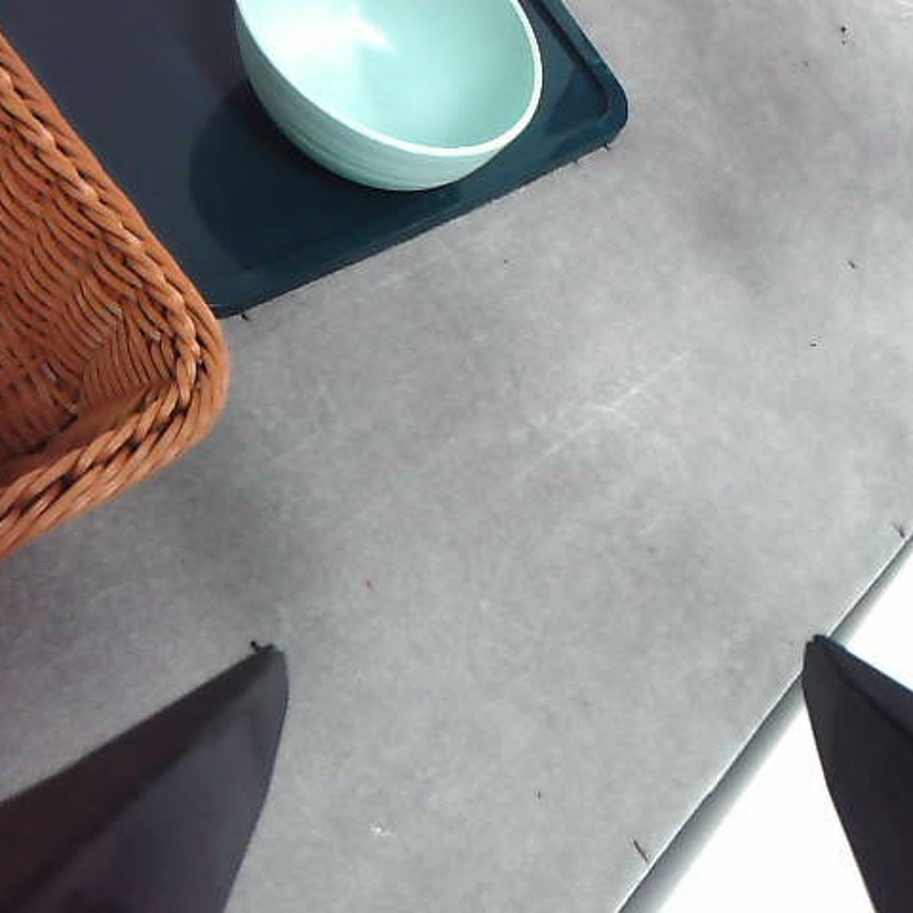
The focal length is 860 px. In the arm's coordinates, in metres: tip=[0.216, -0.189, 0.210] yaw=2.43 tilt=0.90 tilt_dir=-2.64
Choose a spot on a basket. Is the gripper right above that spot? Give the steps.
Basket: at (38, 364)
Where the gripper would land: (318, 795)
Error right in the picture ≈ -0.106 m
Error up in the picture ≈ 0.123 m
Picture right, in the arm's axes = (cos(yaw), sin(yaw)) = (cos(2.43), sin(2.43)) = (-0.757, 0.653)
Picture up, in the arm's axes = (-sin(yaw), cos(yaw)) = (-0.653, -0.757)
Move = error right × picture right + error up × picture up = -0.106 × (-0.757, 0.653) + 0.123 × (-0.653, -0.757) = (0.000, -0.162) m
New position = tip + move = (0.216, -0.189) + (0.000, -0.162) = (0.216, -0.351) m
Length of the move = √(0.000² + (-0.162)²) = 0.162 m
Lined up (within 0.02 m)? 0.162 ≥ 0.02, so no
